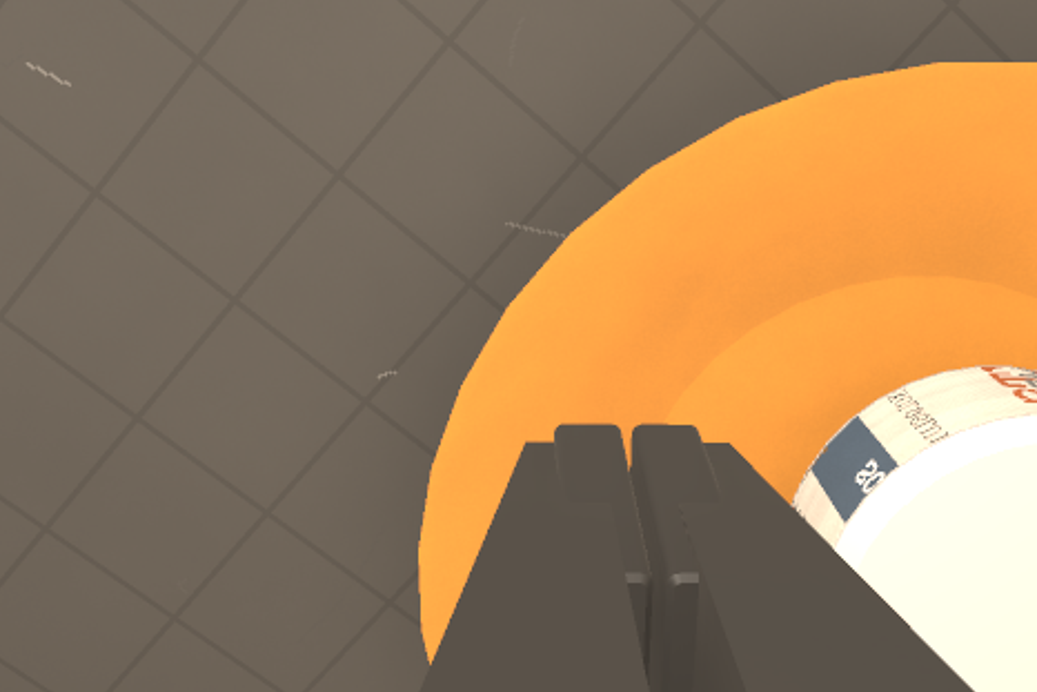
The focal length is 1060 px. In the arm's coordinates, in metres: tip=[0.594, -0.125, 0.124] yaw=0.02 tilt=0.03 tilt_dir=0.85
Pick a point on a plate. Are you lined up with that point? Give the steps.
Plate: at (791, 283)
Going straight down, the gripper lands at: (565, 258)
Gap right in the image ≈ 0.050 m
Gap up in the image ≈ -0.010 m
Image right, in the arm's axes = (cos(yaw), sin(yaw)) = (cos(0.02), sin(0.02)) = (1.000, 0.020)
Image up, in the arm's axes = (-sin(yaw), cos(yaw)) = (-0.020, 1.000)
Move = gap right × image right + gap up × image up = 0.050 × (1.000, 0.020) + (-0.010) × (-0.020, 1.000) = (0.050, -0.009) m
Target = tip + move = (0.594, -0.125) + (0.050, -0.009) = (0.644, -0.134) m
Length of the move = √(0.050² + (-0.009)²) = 0.051 m
Lined up (within 0.02 m)? 0.051 ≥ 0.02, so no
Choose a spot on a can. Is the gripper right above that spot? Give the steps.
Can: at (975, 528)
Going straight down, the gripper lands at: (565, 258)
Gap right in the image ≈ 0.080 m
Gap up in the image ≈ -0.050 m
Image right, in the arm's axes = (cos(yaw), sin(yaw)) = (cos(0.02), sin(0.02)) = (1.000, 0.020)
Image up, in the arm's axes = (-sin(yaw), cos(yaw)) = (-0.020, 1.000)
Move = gap right × image right + gap up × image up = 0.080 × (1.000, 0.020) + (-0.050) × (-0.020, 1.000) = (0.081, -0.048) m
Target = tip + move = (0.594, -0.125) + (0.081, -0.048) = (0.675, -0.173) m
Length of the move = √(0.081² + (-0.048)²) = 0.094 m
Lined up (within 0.02 m)? 0.094 ≥ 0.02, so no
